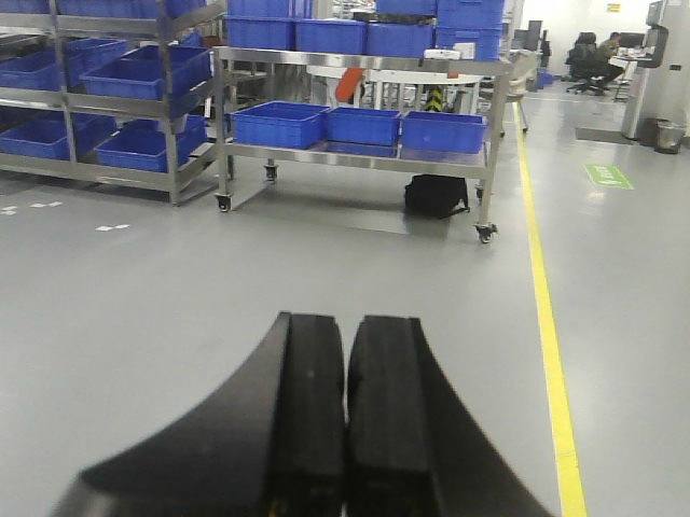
Is the black bag near (435, 195) out past 4 feet from the camera?
Yep
Between the wheeled steel cart near (356, 158) and pixel (589, 445), what's the distance? Answer in a sentence.
In the real scene, the wheeled steel cart near (356, 158) and pixel (589, 445) are separated by 5.4 feet, point to point.
Measure pixel (183, 288) to the black bag near (435, 195), straight line. Answer in a sentence.
Taking depth into account, pixel (183, 288) and the black bag near (435, 195) are 4.9 feet apart.
I'd like to know which is nearer the camera: pixel (183, 288) or the wheeled steel cart near (356, 158). Answer in a sentence.
Looking at pixel (183, 288) and the wheeled steel cart near (356, 158), the camera sits closer to pixel (183, 288).
